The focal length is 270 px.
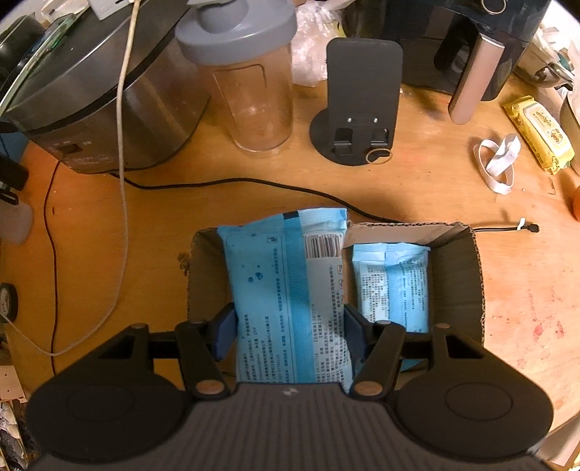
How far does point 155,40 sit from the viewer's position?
0.151m

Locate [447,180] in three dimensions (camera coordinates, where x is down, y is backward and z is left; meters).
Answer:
(-0.078, -0.278, -0.193)

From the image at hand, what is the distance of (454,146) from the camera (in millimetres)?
288

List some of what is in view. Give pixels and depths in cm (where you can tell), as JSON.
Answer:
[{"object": "blue wipes packet", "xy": [290, 294], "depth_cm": 12.9}, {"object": "rice cooker", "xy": [97, 105], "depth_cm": 15.5}, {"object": "air fryer", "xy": [467, 47]}, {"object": "shaker bottle", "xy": [250, 79], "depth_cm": 17.5}, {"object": "black phone stand", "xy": [358, 105], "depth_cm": 21.2}, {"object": "yellow wipes pack", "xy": [540, 132]}]

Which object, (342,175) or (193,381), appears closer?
(193,381)

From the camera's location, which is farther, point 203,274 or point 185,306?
point 185,306

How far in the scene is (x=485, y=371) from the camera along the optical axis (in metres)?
0.052

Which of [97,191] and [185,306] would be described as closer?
[185,306]

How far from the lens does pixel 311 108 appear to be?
310 mm

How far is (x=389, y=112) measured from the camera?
0.705 ft

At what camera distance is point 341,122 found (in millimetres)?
227

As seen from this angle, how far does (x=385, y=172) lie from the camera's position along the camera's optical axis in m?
0.285

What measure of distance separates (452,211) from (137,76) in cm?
34.5

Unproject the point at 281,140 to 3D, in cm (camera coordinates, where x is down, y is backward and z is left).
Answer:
(-11.2, -27.6, 0.7)

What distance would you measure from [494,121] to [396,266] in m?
0.312

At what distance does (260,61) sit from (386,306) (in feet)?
0.747

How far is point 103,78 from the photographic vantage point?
137mm

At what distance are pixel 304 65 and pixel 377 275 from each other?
0.264 metres
